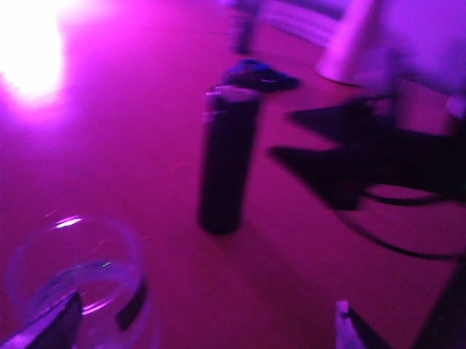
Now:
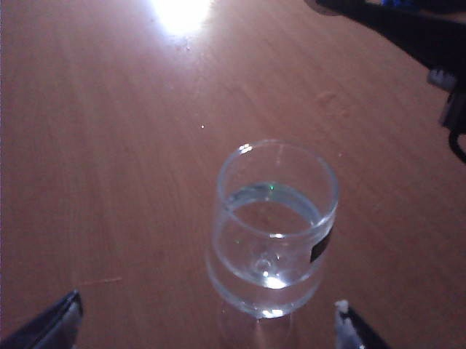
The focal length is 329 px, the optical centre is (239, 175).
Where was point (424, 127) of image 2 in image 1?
[264, 186]
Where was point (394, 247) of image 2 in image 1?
[253, 297]
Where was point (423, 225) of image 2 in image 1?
[274, 270]
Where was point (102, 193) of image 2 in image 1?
out of view
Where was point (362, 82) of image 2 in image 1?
hidden
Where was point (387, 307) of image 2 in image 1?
out of view
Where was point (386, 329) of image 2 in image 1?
out of view
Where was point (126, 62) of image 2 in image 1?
out of view
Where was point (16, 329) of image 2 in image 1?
out of view
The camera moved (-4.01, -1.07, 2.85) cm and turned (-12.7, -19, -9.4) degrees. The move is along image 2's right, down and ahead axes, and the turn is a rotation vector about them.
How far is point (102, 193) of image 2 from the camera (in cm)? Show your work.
In image 1: out of view, so can't triangulate
Depth: about 42.7 cm
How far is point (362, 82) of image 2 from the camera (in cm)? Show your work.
In image 1: hidden, so can't triangulate
Depth: about 56.0 cm
